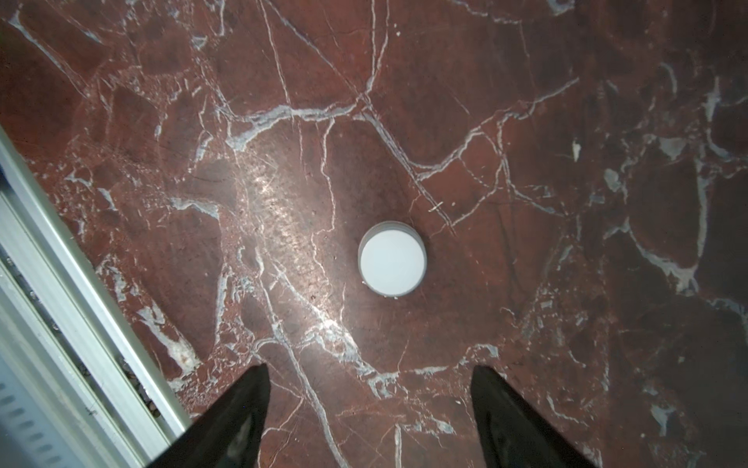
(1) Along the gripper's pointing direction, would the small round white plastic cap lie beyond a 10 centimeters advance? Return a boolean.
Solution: false
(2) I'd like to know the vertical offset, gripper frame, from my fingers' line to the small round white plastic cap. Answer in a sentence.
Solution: Looking through the wrist camera, the vertical separation between the gripper's forward line and the small round white plastic cap is 0.7 centimeters up.
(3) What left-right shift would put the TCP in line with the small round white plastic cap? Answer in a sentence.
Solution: I need to move sideways to line up with the small round white plastic cap, and the move is 1.4 centimeters to the right.
